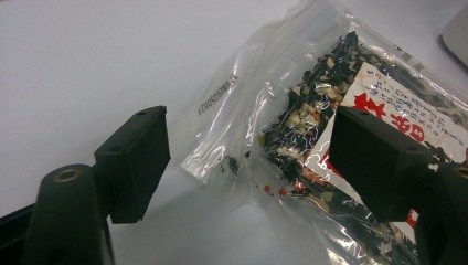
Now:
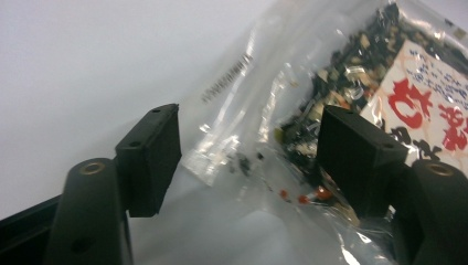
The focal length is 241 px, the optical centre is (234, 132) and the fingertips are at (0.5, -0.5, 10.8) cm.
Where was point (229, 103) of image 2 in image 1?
[217, 115]
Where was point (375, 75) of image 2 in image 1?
[340, 90]
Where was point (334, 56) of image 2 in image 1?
[306, 75]
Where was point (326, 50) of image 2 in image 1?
[299, 70]
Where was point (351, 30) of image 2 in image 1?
[319, 53]
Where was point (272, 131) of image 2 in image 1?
[256, 136]
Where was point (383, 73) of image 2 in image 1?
[346, 89]
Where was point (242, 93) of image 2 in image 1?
[230, 106]
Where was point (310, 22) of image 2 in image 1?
[286, 47]
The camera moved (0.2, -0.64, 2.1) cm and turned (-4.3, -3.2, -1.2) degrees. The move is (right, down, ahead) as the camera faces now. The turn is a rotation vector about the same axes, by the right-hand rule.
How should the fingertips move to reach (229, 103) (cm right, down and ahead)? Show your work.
In image 1: (217, 115)
Lens distortion: small
Without the rotation = (217, 115) rotated by (4.3, 3.2, 1.2) degrees = (231, 97)
Shift in y = 97 - 103 = -6 px, too small to triangulate
Estimated depth ~ 11.6 cm
Right of the camera = (x - centre x) * depth / focal length = (229 - 234) * 11.6 / 241 = -0.2 cm
Down from the camera = (y - centre y) * depth / focal length = (103 - 132) * 11.6 / 241 = -1.4 cm
From the fingertips = (right, down, depth) - fingertips = (-0.2, -1.4, 11.6) - (0.5, -0.5, 10.8) = (-0.7, -0.9, 0.8) cm
Between the fingers? maybe
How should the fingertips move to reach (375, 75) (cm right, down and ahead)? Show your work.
In image 1: (340, 90)
Lens distortion: small
Without the rotation = (340, 90) rotated by (4.3, 3.2, 1.2) degrees = (359, 72)
Shift in x = 359 - 375 = -16 px
Pixels from centre = 359 - 234 = 125 px
Depth = (focal length * move right - pixels from centre * move ahead) / shift = (241 * 0.2 - 125 * 2.1) / (-16) = (48.2 - 262.5) / (-16) = -214.3 / (-16) = 13.4 cm
Right of the camera ~ 8.0 cm
Down from the camera ~ -3.2 cm
From the fingertips = (right, down, depth) - fingertips = (8.0, -3.2, 13.4) - (0.5, -0.5, 10.8) = (7.5, -2.7, 2.6) cm
Between the fingers? no
